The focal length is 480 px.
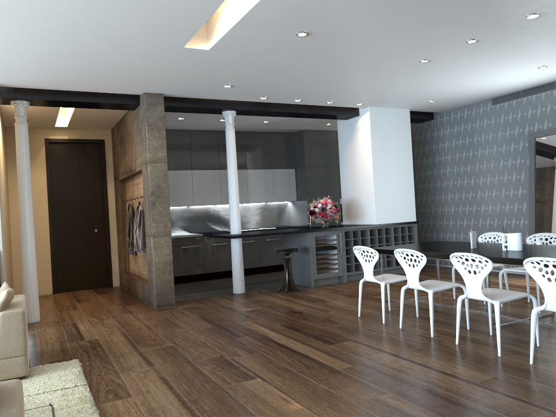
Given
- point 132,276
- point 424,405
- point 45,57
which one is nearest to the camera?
point 424,405

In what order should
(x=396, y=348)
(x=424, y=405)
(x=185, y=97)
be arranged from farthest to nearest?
(x=185, y=97) → (x=396, y=348) → (x=424, y=405)

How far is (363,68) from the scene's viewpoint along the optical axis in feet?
19.9

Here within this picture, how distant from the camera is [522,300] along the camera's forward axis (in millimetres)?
5918

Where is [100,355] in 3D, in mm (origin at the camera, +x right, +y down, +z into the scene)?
(-1680, 1392, 4564)

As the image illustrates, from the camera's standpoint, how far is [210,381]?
3678mm

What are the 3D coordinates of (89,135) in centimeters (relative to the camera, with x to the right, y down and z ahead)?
(-353, -137, 902)

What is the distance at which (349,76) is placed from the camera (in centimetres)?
640

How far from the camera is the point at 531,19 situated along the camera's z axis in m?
4.70

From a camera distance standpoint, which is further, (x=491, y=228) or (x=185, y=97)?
(x=491, y=228)

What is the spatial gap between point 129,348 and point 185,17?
3.17m

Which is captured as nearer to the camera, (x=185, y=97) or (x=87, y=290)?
(x=185, y=97)

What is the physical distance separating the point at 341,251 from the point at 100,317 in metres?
3.88

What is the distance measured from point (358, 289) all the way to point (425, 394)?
164 inches

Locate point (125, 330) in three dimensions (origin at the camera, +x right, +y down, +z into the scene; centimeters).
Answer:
(-175, 140, 551)

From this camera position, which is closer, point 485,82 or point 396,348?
point 396,348

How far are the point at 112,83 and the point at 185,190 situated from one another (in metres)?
3.71

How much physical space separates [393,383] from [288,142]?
7.79 metres

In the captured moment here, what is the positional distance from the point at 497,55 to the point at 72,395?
572cm

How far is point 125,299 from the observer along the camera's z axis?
7.68 metres

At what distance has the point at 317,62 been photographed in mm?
5703

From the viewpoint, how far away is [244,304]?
21.8ft

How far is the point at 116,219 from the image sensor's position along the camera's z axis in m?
9.18
